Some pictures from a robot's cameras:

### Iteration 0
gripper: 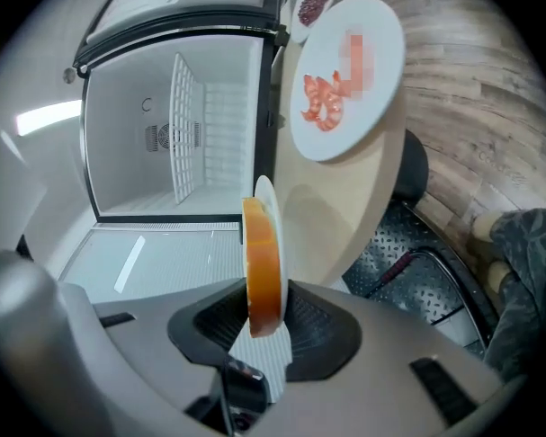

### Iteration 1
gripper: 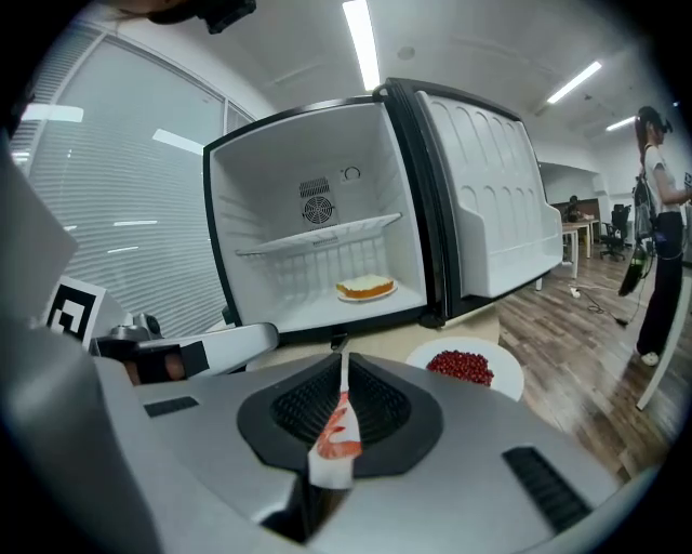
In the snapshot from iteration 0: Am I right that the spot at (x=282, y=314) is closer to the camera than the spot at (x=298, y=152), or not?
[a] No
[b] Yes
b
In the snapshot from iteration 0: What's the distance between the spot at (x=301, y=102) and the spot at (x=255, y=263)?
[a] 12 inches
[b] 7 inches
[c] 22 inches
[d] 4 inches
b
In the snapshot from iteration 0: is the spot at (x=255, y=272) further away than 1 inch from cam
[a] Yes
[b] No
a
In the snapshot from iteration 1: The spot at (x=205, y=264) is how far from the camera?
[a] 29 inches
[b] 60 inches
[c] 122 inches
a
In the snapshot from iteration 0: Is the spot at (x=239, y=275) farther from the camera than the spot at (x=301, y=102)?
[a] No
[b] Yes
b
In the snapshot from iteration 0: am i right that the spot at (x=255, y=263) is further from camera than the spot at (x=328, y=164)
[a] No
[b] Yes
a
